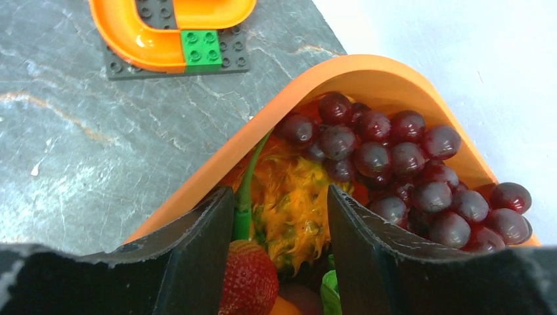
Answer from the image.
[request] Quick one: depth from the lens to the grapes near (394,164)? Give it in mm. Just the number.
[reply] 164
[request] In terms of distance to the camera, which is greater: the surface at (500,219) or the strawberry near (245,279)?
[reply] surface at (500,219)
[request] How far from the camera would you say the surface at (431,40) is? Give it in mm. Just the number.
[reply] 297
